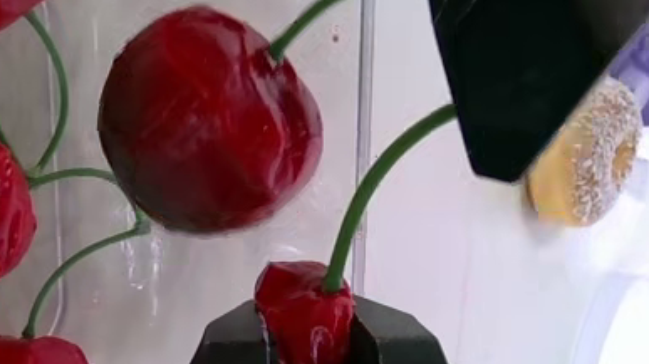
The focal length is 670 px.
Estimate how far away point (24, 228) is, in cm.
13.4
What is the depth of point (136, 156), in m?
0.09
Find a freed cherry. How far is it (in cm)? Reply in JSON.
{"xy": [207, 123], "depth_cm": 8.2}
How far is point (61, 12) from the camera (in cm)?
15.3
